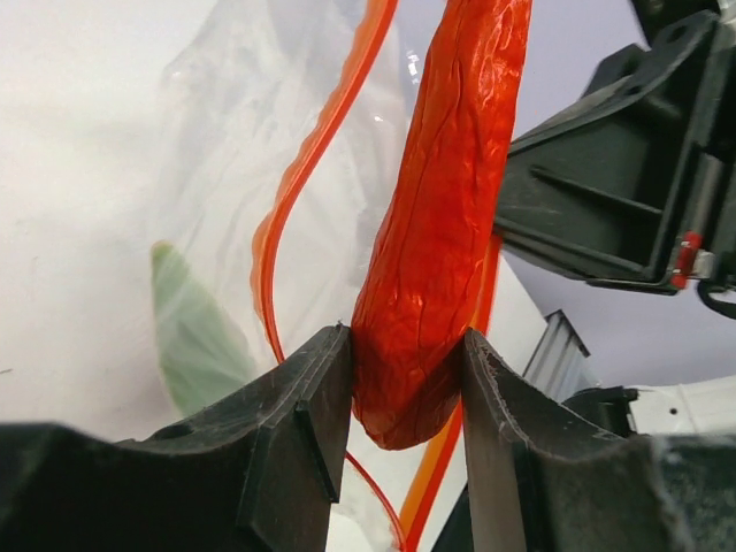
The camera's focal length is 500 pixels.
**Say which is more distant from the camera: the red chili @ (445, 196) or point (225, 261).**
point (225, 261)

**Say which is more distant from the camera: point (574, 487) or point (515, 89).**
point (515, 89)

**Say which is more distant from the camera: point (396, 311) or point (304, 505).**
point (396, 311)

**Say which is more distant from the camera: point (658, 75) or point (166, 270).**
point (166, 270)

